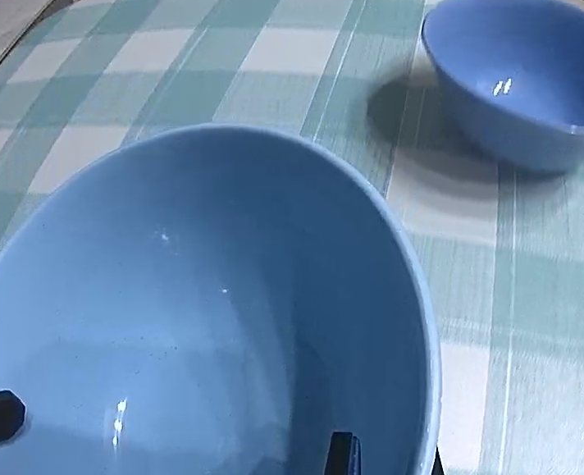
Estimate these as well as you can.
Let me know the depth of the point at (23, 182).
0.404 meters
Quick one: depth of the point at (256, 196)?
0.170 meters
Tell me how far into the scene the point at (410, 276) sits, measured from the camera.
0.118 meters
Looking at this photo, what's the depth of the point at (239, 350)?
0.191 meters
Find the distance between the point at (264, 293) and the camera.
0.186 meters
Where along the depth axis is the point at (30, 320), counting from the camera?
0.174 meters
What's the depth of the point at (125, 187) in this frame?
0.176 meters
